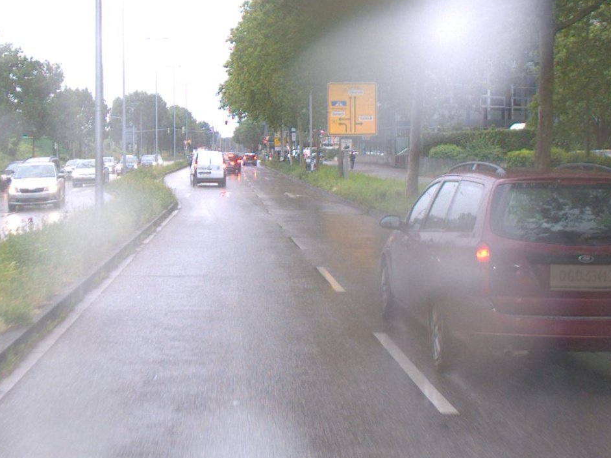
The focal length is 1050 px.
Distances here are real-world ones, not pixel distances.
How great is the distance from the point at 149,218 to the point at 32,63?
179 feet

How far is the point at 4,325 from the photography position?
829 centimetres

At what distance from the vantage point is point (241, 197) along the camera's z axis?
55.4 m

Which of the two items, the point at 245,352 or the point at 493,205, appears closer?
the point at 493,205

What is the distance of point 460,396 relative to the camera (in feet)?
22.3

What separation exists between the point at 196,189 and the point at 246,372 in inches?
1889

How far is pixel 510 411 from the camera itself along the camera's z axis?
660 cm

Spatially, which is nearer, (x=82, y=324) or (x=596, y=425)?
(x=596, y=425)

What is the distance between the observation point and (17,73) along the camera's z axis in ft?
240

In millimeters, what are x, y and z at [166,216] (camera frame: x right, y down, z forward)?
(-3526, -309, 26550)

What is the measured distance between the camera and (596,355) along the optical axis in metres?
6.71

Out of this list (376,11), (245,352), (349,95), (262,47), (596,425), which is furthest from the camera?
(262,47)

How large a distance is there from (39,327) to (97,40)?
1266 cm

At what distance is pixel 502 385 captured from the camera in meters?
6.72

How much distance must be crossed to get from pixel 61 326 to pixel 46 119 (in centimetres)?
6905

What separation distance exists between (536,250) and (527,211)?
24 centimetres

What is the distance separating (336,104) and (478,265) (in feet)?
160

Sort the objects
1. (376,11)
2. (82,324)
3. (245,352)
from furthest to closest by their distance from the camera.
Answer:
(376,11) → (82,324) → (245,352)

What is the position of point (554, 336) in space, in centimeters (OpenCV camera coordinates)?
(154, 63, 665)

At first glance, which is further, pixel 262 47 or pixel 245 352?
pixel 262 47

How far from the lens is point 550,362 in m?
6.94

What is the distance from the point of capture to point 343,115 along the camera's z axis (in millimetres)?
55088

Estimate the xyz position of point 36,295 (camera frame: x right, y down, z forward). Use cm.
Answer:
(-251, 59, 972)
